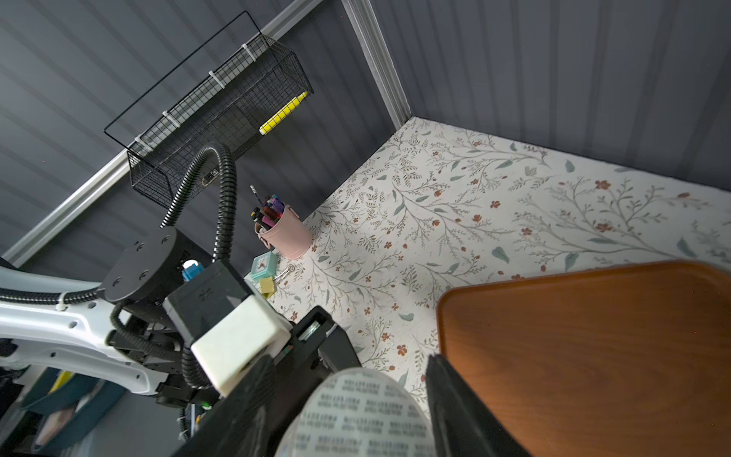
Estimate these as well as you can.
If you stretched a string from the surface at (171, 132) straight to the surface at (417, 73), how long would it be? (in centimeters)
Approximately 58.9 cm.
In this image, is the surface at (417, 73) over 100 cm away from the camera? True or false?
false
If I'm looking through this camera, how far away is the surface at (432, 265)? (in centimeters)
It's about 46.2 cm away.
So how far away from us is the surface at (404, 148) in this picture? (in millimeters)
It's about 703 mm away.
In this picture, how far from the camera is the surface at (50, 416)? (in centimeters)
Approximately 67.7 cm.
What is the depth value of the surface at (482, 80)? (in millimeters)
About 505 mm.
